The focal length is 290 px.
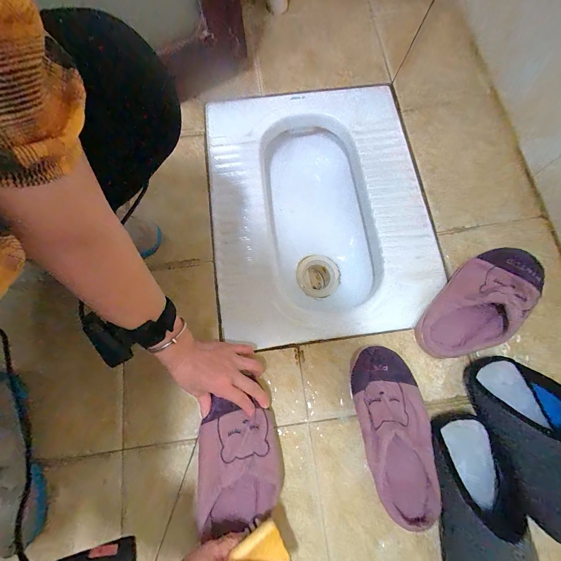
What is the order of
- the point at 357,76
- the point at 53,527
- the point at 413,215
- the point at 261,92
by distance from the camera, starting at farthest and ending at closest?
the point at 357,76, the point at 261,92, the point at 413,215, the point at 53,527

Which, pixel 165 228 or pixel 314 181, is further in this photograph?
pixel 314 181

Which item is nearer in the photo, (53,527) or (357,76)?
(53,527)

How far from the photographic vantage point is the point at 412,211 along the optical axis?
0.567m

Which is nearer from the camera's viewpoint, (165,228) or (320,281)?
(165,228)

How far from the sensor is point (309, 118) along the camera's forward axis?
651 mm

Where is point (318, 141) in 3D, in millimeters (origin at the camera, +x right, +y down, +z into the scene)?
(90, -334, 692)

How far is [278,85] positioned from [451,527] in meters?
1.138

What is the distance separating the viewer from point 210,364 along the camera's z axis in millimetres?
417

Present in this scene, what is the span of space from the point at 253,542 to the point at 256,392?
17.6cm

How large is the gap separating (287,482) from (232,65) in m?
0.864

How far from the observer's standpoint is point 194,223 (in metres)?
0.568

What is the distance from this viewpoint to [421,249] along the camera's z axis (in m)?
0.553

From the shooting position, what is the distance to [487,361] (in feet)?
1.474

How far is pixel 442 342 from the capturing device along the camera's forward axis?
0.479 m

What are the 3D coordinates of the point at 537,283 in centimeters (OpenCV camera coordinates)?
(41.6, 0.6, 46.7)

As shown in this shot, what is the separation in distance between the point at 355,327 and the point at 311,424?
17.6 cm

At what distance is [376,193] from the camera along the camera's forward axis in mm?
583

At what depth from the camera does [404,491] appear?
1.358 ft

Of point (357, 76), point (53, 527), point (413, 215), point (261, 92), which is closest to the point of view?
point (53, 527)

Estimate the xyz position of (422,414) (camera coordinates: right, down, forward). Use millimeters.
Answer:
(216, 204, 438)

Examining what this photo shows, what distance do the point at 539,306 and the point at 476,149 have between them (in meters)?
0.324

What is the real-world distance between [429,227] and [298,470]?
487mm
